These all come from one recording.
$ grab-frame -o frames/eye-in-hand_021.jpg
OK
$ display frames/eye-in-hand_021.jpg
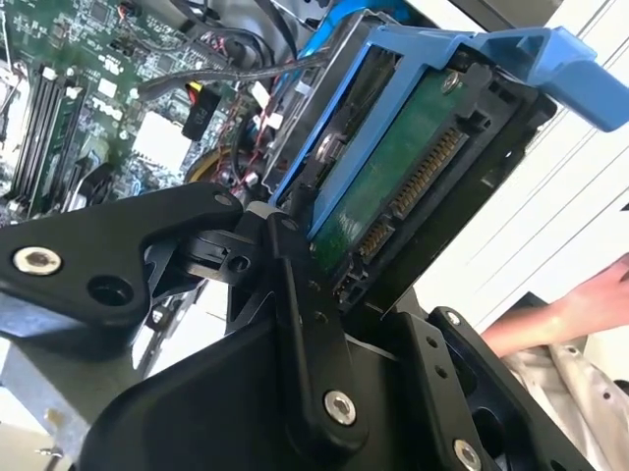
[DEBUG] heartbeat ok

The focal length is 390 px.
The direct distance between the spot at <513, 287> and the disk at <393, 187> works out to 17 inches.
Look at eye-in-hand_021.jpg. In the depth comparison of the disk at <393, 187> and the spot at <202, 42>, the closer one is the disk at <393, 187>.
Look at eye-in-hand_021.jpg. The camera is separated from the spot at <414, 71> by 4 inches.
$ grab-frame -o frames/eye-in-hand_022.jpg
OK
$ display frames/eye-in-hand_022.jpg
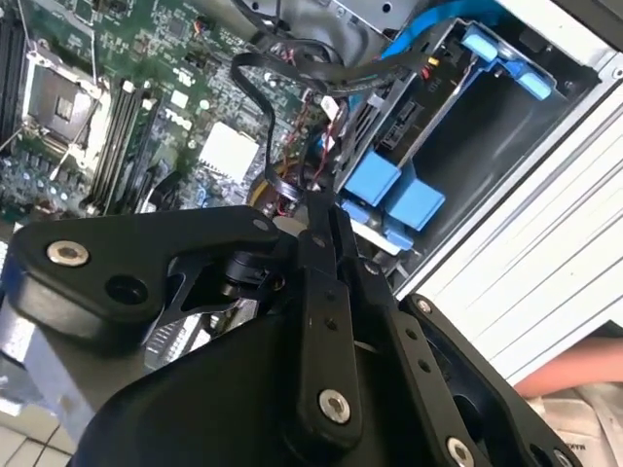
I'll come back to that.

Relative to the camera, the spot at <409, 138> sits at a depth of 8 inches.
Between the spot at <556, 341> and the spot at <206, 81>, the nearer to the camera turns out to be the spot at <206, 81>.
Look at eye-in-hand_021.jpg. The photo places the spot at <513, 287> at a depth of 19 inches.
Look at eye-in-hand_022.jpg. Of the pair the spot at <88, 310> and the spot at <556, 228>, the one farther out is the spot at <556, 228>.
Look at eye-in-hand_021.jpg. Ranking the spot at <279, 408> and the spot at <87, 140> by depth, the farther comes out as the spot at <87, 140>.
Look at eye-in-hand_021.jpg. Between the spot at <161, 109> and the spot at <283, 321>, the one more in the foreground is the spot at <283, 321>.
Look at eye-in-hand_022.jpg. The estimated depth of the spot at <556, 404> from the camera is 24 inches.
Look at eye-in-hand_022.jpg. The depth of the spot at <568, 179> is 14 inches.
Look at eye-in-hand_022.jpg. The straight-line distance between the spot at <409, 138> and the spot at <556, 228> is 10 inches.
